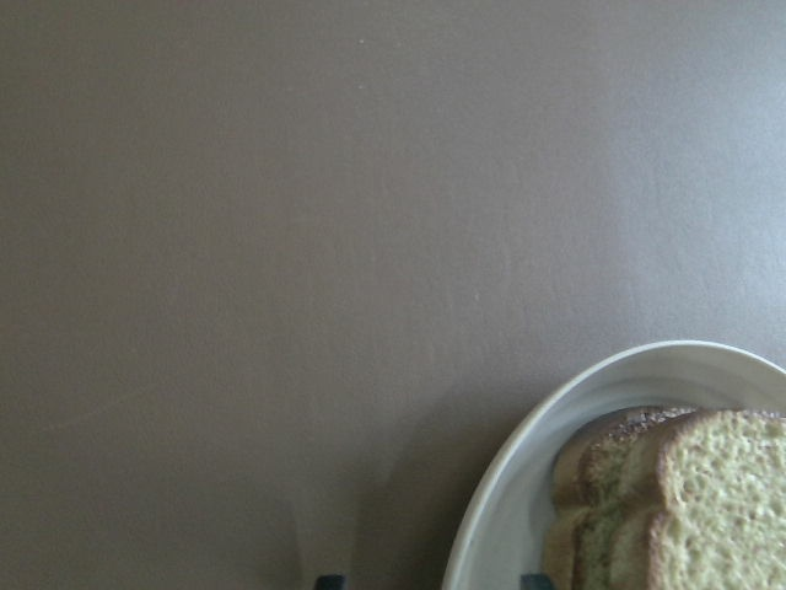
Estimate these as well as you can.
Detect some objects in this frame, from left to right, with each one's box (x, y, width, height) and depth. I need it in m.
- white bowl: [442, 340, 344, 250], 0.174 m
- bread slice: [543, 407, 150, 183], 0.177 m
- bread slice: [610, 411, 176, 179], 0.159 m

